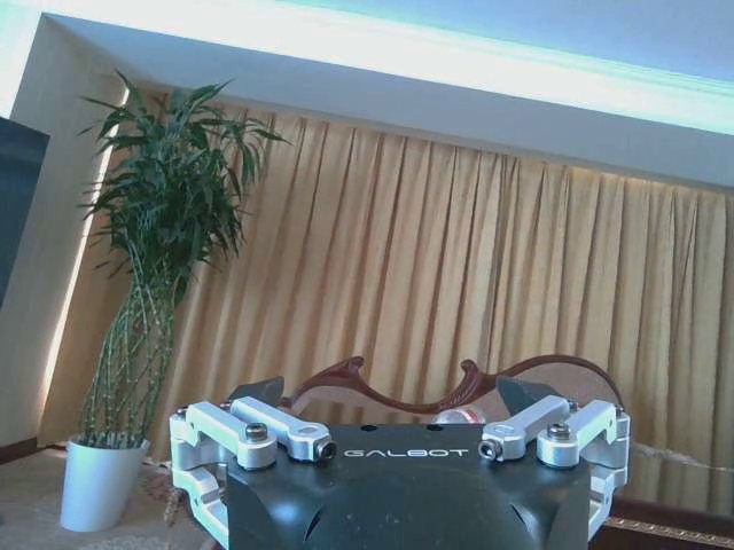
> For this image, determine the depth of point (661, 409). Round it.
Point (661, 409) sits about 9 ft away.
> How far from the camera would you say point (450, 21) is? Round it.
I'd say 7 ft.
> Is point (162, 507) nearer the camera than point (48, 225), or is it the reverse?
That would be point (162, 507).
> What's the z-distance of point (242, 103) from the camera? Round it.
9 ft, roughly.
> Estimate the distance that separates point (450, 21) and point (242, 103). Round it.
5 ft or so.
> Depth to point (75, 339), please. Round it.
Point (75, 339) sits about 9 ft away.
